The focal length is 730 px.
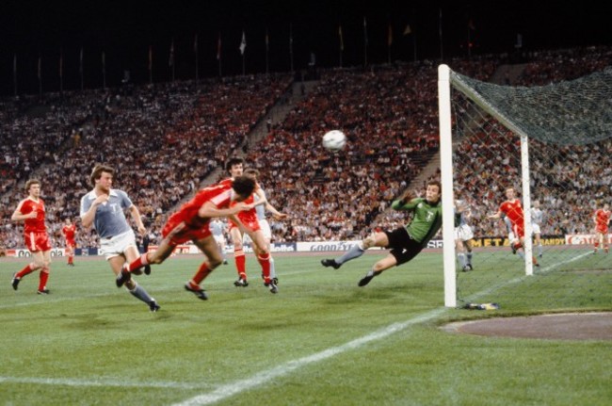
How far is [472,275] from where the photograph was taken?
15867 mm

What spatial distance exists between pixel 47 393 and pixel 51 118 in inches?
2173

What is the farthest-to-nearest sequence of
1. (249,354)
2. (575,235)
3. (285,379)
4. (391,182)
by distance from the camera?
1. (391,182)
2. (575,235)
3. (249,354)
4. (285,379)

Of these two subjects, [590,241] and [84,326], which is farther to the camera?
[590,241]

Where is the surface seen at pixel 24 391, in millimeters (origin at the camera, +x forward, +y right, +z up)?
(5238, -2013, -1349)

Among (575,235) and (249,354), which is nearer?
(249,354)

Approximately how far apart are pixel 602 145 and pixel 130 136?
33256 mm

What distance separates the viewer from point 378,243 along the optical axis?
11367 millimetres

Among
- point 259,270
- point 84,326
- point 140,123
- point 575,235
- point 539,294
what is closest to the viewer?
point 84,326

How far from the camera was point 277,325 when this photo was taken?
8.56 m

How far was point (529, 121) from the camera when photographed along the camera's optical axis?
16328 millimetres

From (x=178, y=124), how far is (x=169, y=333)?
4409 cm

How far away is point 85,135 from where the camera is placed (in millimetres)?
53094

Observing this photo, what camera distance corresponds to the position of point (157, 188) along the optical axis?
1740 inches

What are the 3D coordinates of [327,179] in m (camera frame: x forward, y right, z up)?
(40.78, 1.18, 1.31)

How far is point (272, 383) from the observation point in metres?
5.31

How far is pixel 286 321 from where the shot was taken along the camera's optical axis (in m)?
8.91

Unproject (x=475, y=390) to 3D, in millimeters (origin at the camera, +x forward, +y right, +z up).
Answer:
(4980, 1151, -1276)

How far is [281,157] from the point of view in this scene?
1719 inches

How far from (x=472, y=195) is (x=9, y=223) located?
89.2ft

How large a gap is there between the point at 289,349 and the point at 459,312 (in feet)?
10.2

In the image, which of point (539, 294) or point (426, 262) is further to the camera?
point (426, 262)

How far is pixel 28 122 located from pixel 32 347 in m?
53.3
